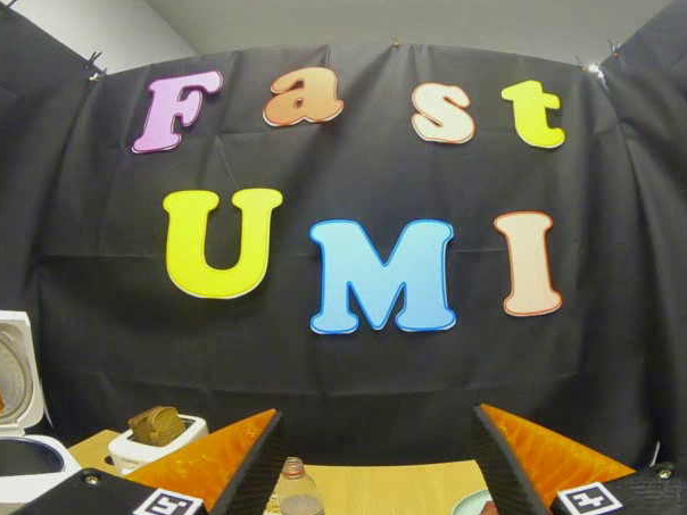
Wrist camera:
Prompt: Depth reading at the spot at pixel [127, 129]?
Response: 0.930 metres.

Prompt: Depth reading at the spot at pixel [322, 150]?
Response: 0.966 metres.

Prompt: Depth reading at the spot at pixel [215, 364]?
Response: 0.852 metres.

Prompt: Depth reading at the spot at pixel [386, 389]?
Response: 0.825 metres.

Prompt: Depth reading at the spot at pixel [362, 102]?
Response: 1.007 metres.

Prompt: Depth reading at the spot at pixel [315, 357]?
Response: 0.852 metres.

Prompt: Tell me the distance from the camera to the spot at pixel [149, 312].
Response: 0.868 metres.

